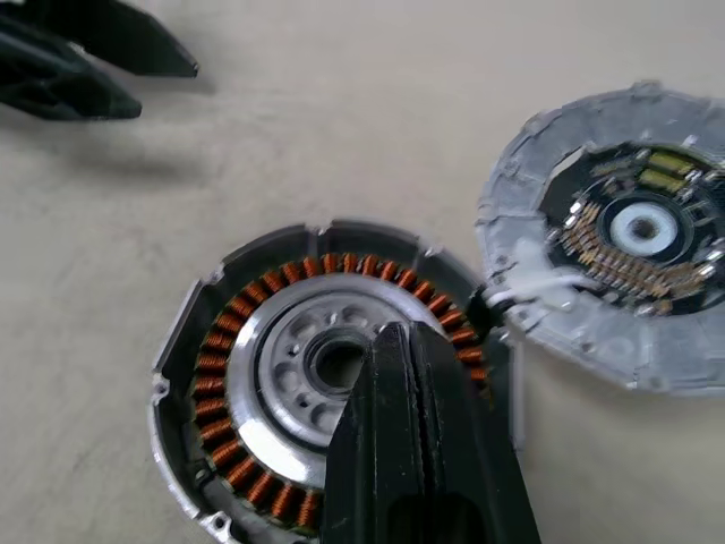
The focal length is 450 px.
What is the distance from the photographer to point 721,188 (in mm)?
118

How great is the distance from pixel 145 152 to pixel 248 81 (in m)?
0.07

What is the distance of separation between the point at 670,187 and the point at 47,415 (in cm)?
19.0

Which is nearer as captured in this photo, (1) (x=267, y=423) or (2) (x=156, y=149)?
(1) (x=267, y=423)

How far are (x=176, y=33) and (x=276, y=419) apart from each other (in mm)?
238

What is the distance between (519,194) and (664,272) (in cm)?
4.2

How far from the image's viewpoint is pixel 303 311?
0.11 meters

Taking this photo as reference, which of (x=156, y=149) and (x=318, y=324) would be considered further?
(x=156, y=149)

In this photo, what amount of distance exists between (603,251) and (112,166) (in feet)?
0.62

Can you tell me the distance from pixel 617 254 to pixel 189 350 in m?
0.12

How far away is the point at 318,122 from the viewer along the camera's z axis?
210mm

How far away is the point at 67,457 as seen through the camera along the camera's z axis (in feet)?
0.41

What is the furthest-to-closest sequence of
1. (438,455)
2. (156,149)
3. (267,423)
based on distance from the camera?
1. (156,149)
2. (267,423)
3. (438,455)

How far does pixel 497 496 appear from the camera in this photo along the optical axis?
58 millimetres

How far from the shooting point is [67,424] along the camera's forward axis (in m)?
0.13

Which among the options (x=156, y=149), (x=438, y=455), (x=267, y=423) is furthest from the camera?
(x=156, y=149)

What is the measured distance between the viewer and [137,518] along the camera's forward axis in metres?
0.12

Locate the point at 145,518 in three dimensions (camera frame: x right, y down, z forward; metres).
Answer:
(-0.056, 0.066, 0.117)

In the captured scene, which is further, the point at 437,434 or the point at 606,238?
the point at 606,238

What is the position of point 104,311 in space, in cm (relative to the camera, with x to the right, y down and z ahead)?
(-8.6, 1.4, 15.2)

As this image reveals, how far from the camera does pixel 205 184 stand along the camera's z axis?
18.6 centimetres

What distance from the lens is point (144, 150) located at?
0.646 feet

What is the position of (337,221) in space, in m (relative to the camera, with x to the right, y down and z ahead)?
(-0.006, -0.015, 0.138)
